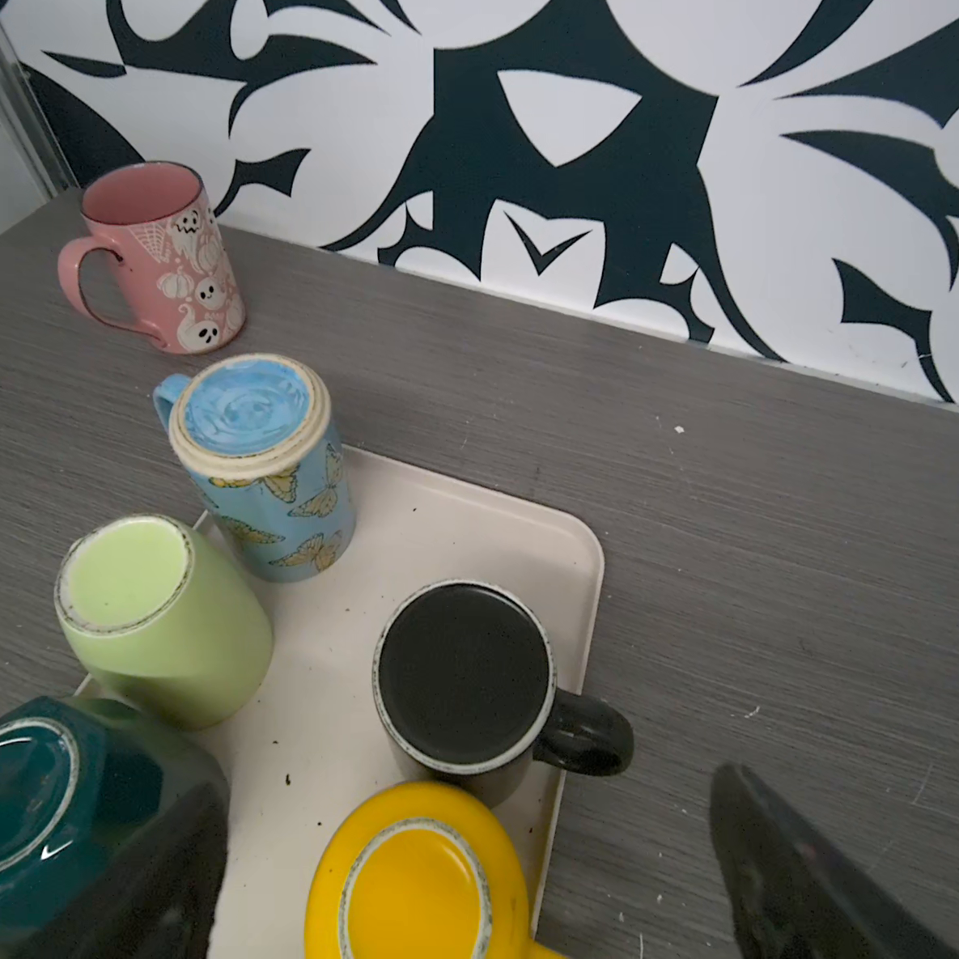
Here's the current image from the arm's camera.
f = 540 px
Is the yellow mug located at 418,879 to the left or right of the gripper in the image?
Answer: left
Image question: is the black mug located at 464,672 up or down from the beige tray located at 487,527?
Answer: down
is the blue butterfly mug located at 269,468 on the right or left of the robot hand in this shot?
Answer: left
